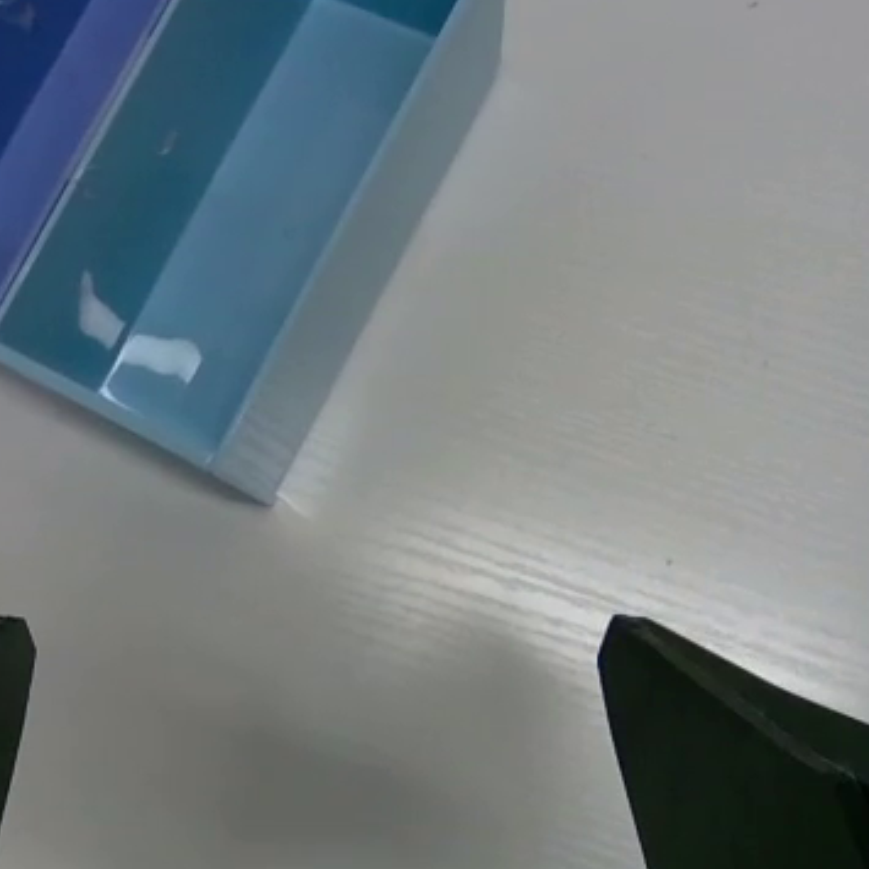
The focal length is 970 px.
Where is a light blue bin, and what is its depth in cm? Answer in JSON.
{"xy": [201, 282], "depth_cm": 31.8}
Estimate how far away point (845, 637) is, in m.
0.277
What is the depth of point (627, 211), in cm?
30.4
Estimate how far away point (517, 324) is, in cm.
30.4
